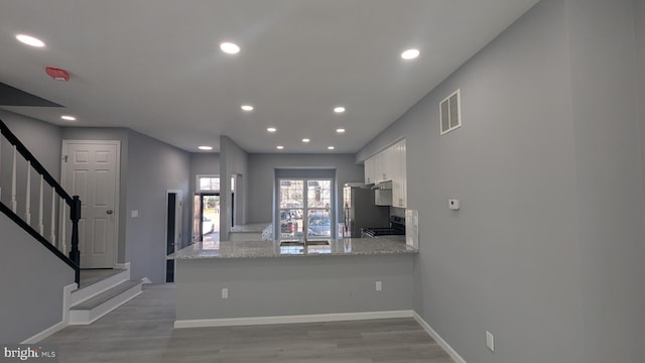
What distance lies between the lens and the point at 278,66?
2381mm

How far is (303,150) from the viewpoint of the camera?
6832 mm

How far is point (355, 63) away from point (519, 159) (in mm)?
1392

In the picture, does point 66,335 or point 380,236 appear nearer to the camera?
point 66,335

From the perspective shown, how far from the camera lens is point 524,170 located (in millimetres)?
1761

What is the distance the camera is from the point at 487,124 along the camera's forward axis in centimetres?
212

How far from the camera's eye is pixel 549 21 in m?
1.58

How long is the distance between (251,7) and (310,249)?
2.78 metres

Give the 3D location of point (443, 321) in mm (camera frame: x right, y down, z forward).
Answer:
(1191, 1369, 2801)

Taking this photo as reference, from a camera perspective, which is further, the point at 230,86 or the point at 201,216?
the point at 201,216

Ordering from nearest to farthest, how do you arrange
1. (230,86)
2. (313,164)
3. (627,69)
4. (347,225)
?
(627,69) < (230,86) < (347,225) < (313,164)

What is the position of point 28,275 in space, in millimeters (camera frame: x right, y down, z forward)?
(-2967, 952, 2885)

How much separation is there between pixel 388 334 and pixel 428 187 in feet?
5.48

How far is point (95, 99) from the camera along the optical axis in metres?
3.21

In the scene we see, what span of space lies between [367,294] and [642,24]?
321 centimetres

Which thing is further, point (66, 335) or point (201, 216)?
point (201, 216)

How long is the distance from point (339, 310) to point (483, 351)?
169cm

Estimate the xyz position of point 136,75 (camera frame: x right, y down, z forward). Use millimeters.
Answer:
(-1664, -952, 2557)

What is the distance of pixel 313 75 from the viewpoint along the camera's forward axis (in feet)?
8.42

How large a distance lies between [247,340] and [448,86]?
128 inches

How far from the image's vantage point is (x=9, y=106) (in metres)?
3.35

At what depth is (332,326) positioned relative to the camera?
334 cm

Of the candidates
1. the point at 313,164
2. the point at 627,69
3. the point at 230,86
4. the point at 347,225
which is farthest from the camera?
the point at 313,164
